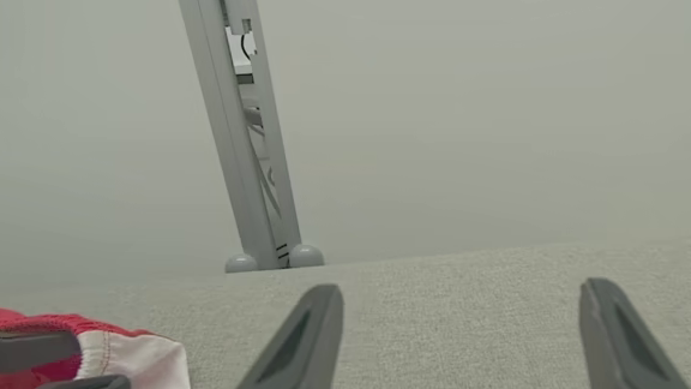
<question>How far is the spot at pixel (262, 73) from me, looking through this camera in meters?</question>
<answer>0.644 meters</answer>
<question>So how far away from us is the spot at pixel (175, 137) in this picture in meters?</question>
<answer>0.668 meters</answer>
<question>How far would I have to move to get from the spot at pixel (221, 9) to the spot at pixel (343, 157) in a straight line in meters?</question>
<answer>0.197 meters</answer>
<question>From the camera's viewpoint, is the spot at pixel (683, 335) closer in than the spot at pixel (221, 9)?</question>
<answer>yes</answer>
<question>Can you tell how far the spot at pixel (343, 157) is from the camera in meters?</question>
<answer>0.669 meters</answer>
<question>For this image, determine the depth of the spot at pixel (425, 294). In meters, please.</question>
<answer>0.349 meters</answer>
